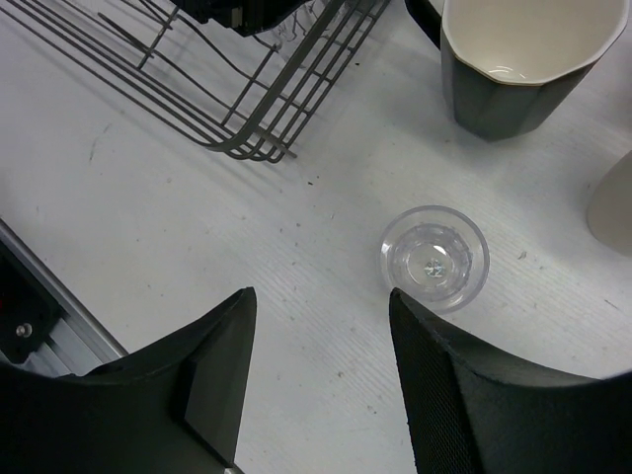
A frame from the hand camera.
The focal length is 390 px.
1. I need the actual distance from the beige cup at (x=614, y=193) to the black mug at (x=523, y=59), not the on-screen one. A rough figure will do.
5 inches.
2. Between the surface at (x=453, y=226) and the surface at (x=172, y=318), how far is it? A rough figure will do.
10 inches.
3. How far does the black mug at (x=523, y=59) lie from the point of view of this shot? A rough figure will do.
8 inches.
